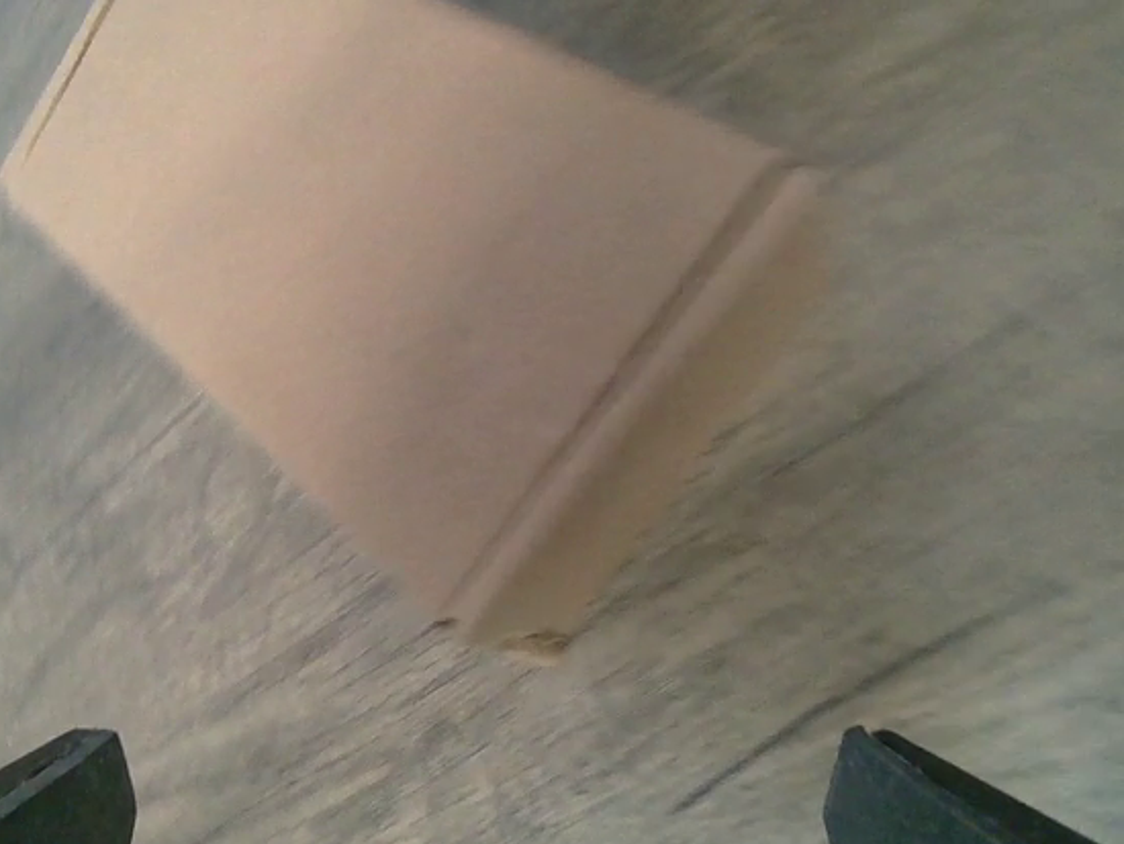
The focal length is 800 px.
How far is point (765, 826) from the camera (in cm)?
15.2
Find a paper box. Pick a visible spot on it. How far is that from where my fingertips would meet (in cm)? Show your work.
Where the fingertips would meet: at (479, 778), depth ≈ 9.5 cm
Paper box: at (409, 307), depth ≈ 14.3 cm
Forward = object depth − fingertip depth = 14.3 − 9.5 = 4.8 cm
Right of the fingertips ≈ -1.2 cm
Down from the fingertips ≈ -6.7 cm
Straight-line distance = √(forward² + right² + down²) = √(4.8² + (-1.2)² + (-6.7)²) = 8.3 cm
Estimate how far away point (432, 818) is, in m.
0.185
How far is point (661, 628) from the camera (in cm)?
16.6
